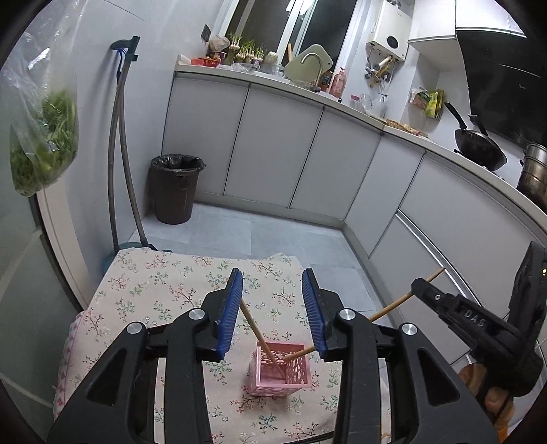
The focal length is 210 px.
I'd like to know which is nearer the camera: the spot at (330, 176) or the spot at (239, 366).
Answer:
the spot at (239, 366)
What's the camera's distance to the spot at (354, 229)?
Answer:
about 1.256 m
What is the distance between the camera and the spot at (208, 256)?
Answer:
about 0.891 m
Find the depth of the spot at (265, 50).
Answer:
about 1.228 m
